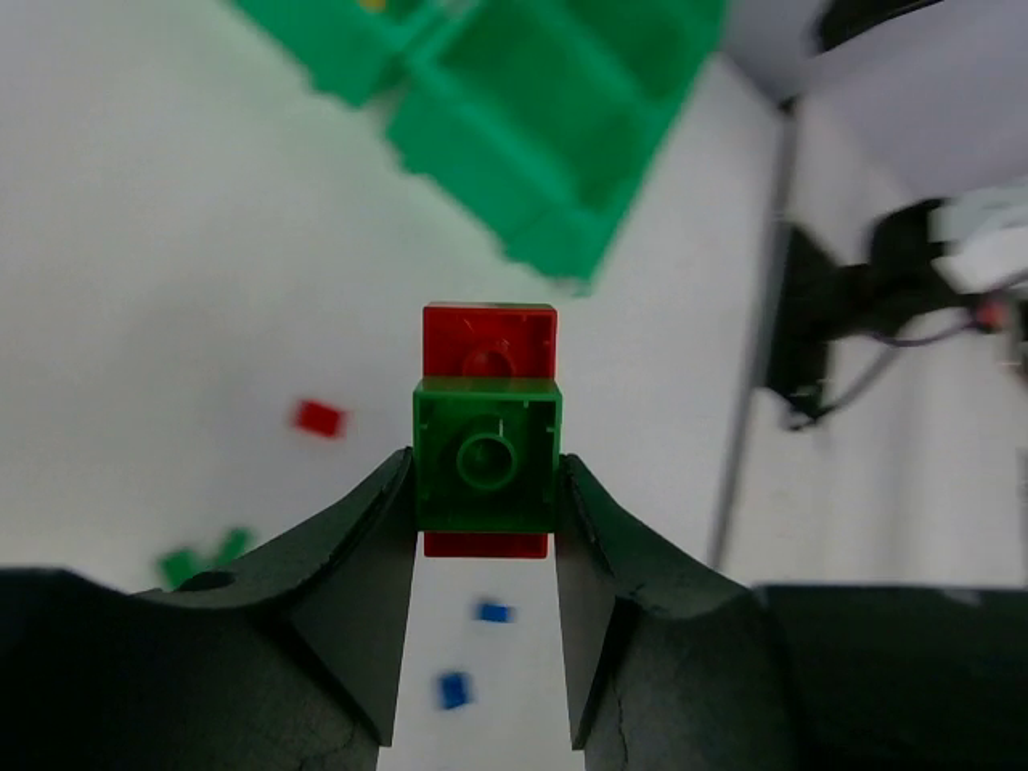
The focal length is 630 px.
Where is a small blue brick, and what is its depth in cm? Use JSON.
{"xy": [455, 683], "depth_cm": 34.5}
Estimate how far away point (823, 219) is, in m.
0.661
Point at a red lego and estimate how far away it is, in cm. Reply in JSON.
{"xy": [473, 341], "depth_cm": 15.0}
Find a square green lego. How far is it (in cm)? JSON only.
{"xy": [487, 432], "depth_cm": 13.1}
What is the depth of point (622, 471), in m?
0.450
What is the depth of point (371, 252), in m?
0.382
